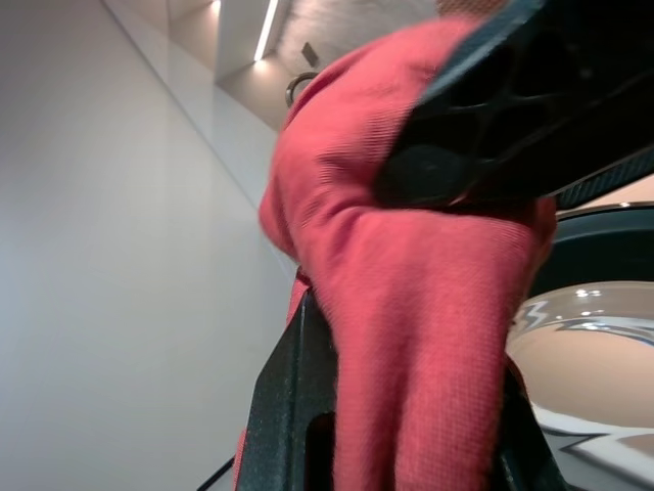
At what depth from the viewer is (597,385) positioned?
0.355 m

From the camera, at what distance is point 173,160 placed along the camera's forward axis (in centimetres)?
160.3

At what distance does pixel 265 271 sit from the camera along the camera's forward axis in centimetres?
173.0

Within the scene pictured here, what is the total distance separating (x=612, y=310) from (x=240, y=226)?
1.493 metres

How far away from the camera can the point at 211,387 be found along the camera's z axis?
1656mm

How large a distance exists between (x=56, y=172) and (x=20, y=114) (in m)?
0.231

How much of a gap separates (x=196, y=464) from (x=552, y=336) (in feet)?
5.538

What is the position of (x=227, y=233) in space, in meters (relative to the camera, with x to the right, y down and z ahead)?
(-0.406, -0.068, 1.672)

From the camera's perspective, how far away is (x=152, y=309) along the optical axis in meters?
1.560

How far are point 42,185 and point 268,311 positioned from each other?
38.24 inches

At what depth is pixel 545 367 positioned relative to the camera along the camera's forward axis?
1.217 feet

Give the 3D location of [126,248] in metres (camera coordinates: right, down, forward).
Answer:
(-0.761, -0.008, 1.526)

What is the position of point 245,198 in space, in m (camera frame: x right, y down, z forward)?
(-0.336, -0.217, 1.703)

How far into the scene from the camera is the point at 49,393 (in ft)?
4.690

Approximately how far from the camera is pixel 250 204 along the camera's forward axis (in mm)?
1711

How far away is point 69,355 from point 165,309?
1.187 feet

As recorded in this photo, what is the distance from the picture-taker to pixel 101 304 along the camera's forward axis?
149.3 centimetres

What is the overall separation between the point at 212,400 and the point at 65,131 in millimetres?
1188
